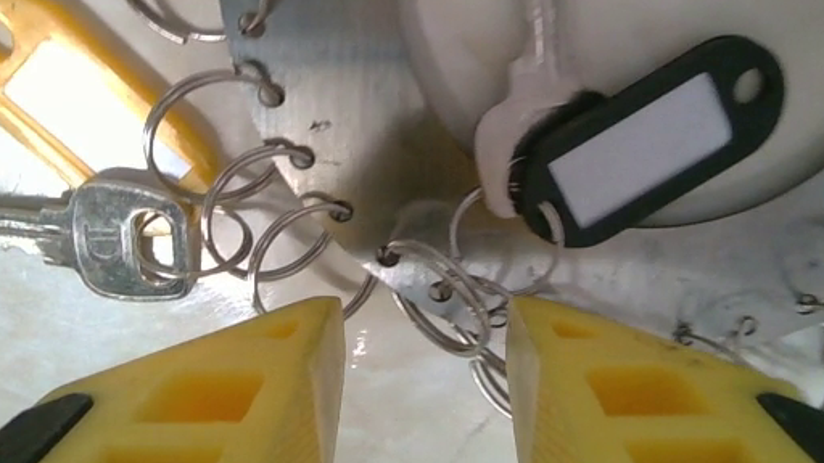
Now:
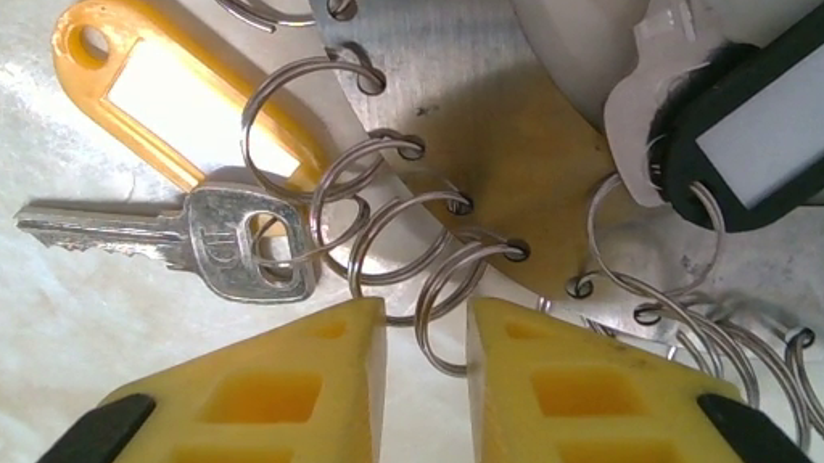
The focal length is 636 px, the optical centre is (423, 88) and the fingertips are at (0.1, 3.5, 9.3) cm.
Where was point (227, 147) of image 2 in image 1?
[120, 149]
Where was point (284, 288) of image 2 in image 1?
[161, 286]
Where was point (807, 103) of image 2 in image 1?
[635, 142]
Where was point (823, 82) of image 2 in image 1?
[649, 127]
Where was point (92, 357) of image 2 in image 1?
out of view
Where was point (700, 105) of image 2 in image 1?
[557, 136]
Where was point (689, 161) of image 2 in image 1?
[542, 182]
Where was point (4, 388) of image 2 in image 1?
out of view
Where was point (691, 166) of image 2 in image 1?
[543, 186]
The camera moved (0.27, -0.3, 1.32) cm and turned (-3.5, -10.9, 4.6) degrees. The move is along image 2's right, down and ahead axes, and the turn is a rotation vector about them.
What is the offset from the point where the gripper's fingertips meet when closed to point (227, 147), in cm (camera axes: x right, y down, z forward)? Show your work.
Match in image 1: (120, 149)
Lens distortion: small
Corrected for the turn = (120, 149) rotated by (3.5, 10.9, -4.6) degrees = (262, 125)
Disparity in x = 262 − 227 = 35 px
Pixels from centre = 262 − 423 = -161 px
Depth = (focal length × move right − pixels from centre × move ahead) ÷ disparity = (636 × 0.27 − (-161) × 1.32) ÷ 35 = (171.72 − (-212.52)) ÷ 35 = 384.24 ÷ 35 = 11.0 cm
Right of the camera = (x − centre x) × depth ÷ focal length = (227 − 423) × 11.0 ÷ 636 = -3.4 cm
Down from the camera = (y − centre y) × depth ÷ focal length = (147 − 88) × 11.0 ÷ 636 = 1.0 cm
From the fingertips = (right, down, depth) − fingertips = (-3.4, 1.0, 11.0) − (0.1, 3.5, 9.3) = (-3.5, -2.5, 1.7) cm
Would closing now pinch that exact spot? no
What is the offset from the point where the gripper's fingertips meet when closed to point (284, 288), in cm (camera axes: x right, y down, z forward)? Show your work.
Match in image 1: (161, 286)
Lens distortion: small
Corrected for the turn = (161, 286) rotated by (3.5, 10.9, -4.6) degrees = (310, 249)
Disparity in y = 249 − 288 = -39 px
Pixels from centre = 249 − 88 = 161 px
Depth = (focal length × move down − pixels from centre × move ahead) ÷ disparity = (636 × (-0.3) − 161 × 1.32) ÷ (-39) = (-190.8 − 212.52) ÷ (-39) = -403.32 ÷ (-39) = 10.3 cm
Right of the camera = (x − centre x) × depth ÷ focal length = (284 − 423) × 10.3 ÷ 636 = -2.3 cm
Down from the camera = (y − centre y) × depth ÷ focal length = (288 − 88) × 10.3 ÷ 636 = 3.2 cm
From the fingertips = (right, down, depth) − fingertips = (-2.3, 3.2, 10.3) − (0.1, 3.5, 9.3) = (-2.4, -0.3, 1.0) cm
Would closing now pinch that exact spot? maybe
